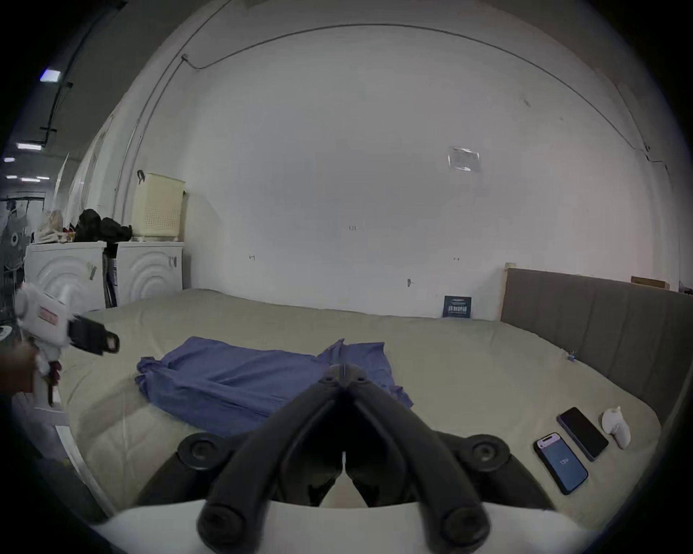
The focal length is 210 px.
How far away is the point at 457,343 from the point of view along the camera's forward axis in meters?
0.659

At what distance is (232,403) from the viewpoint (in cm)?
29.1

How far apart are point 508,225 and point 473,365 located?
0.993 m

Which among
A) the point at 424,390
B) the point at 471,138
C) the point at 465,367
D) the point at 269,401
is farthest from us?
the point at 471,138

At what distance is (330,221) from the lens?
1138 millimetres

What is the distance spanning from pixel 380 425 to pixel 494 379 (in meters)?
0.553

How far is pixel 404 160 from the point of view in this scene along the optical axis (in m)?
1.048

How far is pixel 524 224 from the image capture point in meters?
0.970

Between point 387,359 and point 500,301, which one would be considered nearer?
point 387,359

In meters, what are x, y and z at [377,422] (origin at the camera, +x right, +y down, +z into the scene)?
(0.011, 0.053, 0.062)

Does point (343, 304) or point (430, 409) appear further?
point (343, 304)

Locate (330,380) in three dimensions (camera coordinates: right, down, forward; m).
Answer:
(-0.008, 0.050, 0.092)

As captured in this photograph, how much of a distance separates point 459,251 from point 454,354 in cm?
68.9

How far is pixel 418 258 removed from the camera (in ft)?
3.585

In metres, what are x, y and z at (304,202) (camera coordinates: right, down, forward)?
(-0.251, -0.441, 1.148)

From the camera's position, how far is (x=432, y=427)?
28.5cm

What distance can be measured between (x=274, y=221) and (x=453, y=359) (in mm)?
1169

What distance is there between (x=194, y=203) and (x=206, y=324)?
1.182 meters

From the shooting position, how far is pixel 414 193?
106.2 centimetres

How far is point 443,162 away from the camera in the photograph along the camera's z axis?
1017mm

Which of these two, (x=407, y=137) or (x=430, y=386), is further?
(x=407, y=137)

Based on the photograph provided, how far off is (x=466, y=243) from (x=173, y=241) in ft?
6.625

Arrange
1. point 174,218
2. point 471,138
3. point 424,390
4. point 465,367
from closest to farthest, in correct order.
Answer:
point 424,390
point 465,367
point 471,138
point 174,218
